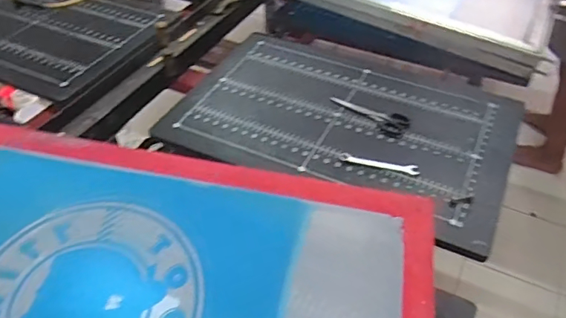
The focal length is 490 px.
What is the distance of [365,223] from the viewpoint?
64.6 cm

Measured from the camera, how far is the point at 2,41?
1127 mm

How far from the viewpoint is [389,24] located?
1110 millimetres

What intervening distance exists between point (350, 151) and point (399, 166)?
0.090 m

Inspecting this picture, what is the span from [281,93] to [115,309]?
0.545m

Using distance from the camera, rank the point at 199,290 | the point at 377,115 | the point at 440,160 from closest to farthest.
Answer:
1. the point at 199,290
2. the point at 440,160
3. the point at 377,115

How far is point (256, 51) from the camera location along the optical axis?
43.87 inches

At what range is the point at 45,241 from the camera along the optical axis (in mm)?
612

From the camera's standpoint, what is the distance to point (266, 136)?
34.64 inches

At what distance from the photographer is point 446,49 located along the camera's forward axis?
1.067 meters

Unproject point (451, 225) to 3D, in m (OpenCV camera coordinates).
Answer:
(0.254, 0.100, 0.733)

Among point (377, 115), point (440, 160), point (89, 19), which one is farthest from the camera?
point (89, 19)

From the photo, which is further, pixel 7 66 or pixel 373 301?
pixel 7 66

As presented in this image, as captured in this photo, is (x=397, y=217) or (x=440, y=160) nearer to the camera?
(x=397, y=217)

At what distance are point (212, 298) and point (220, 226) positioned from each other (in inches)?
3.68

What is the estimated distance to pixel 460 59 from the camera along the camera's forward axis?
107.1cm

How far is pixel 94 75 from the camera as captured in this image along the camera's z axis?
1.019 m

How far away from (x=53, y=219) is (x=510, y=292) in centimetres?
143.0

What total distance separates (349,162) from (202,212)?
294mm

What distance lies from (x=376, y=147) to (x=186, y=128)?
347 millimetres

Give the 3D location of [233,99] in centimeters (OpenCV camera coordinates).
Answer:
(-9.7, -11.6, 96.2)

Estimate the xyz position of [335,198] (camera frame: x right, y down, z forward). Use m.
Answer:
(0.073, 0.055, 0.680)
